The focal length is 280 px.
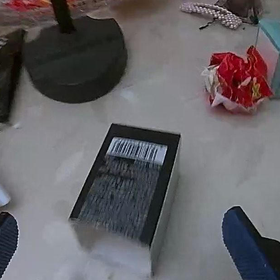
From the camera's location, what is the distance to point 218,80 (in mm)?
195

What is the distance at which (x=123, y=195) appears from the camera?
12.7 cm

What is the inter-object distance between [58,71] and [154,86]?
83 millimetres

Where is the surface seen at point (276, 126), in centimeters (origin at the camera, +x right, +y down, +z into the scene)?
(10.5, -1.0, 19.7)

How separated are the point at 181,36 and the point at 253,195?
0.186m

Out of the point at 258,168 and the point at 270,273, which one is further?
the point at 258,168

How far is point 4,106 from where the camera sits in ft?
0.733

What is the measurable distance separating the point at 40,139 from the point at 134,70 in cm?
10.4

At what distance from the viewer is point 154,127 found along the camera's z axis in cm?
20.5

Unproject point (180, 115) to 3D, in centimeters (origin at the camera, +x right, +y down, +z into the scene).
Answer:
(3.1, -1.9, 21.2)

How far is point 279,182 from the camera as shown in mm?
168

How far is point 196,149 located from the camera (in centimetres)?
19.0

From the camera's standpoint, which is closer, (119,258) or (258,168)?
(119,258)

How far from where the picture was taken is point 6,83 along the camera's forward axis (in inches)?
9.28

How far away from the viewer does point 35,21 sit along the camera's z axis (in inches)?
11.41

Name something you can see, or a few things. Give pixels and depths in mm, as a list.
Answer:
- red crumpled wrapper (238, 81): 189 mm
- barcode label (137, 151): 142 mm

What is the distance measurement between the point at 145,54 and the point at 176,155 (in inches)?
6.06
